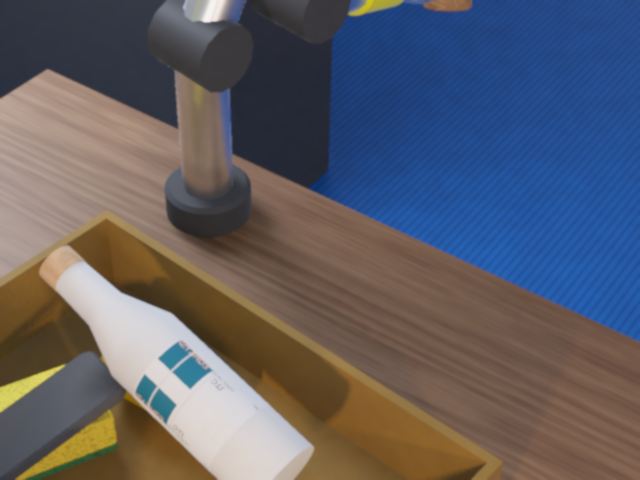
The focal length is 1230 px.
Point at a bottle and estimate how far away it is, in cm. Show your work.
Position in the image: (180, 379)
Endpoints: (139, 401), (198, 339)
Size in the image = √((198 - 139)² + (401 - 339)²) = 86 px
Physical size ≈ 5.8 cm
Depth = focal length × physical size / size in the image = 1230 × 5.8 / 86 = 83.0 cm
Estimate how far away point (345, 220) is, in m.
1.145
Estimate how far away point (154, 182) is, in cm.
118.2
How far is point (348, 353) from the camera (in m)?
1.020
